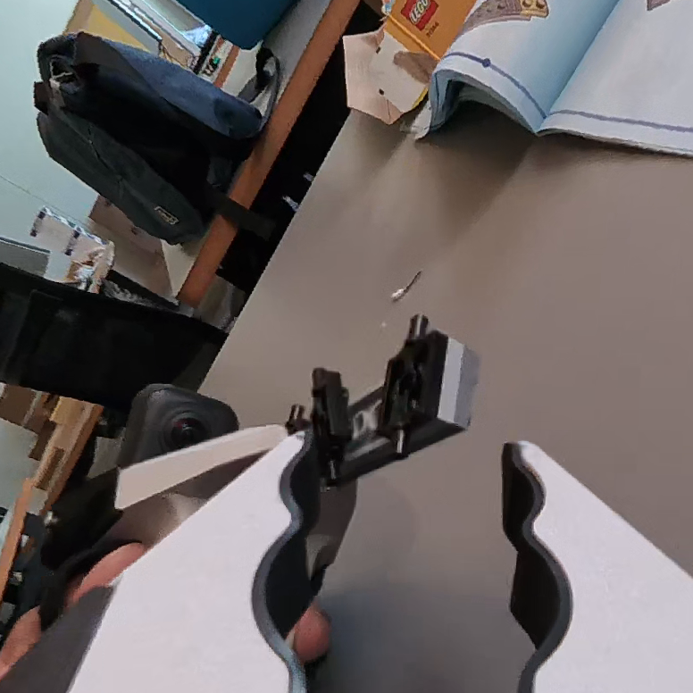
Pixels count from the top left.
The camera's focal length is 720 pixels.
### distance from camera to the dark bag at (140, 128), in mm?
Roughly 1066 millimeters.

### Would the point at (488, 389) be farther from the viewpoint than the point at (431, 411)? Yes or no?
Yes

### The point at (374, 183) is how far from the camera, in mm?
483 millimeters.

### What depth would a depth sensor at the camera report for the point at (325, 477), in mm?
Roughly 154 millimeters from the viewpoint.

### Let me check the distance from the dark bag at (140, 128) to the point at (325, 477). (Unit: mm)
Straight line: 993 millimeters.

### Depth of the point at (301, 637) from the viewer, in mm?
Depth: 197 millimeters.

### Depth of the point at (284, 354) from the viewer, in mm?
Roughly 474 millimeters.

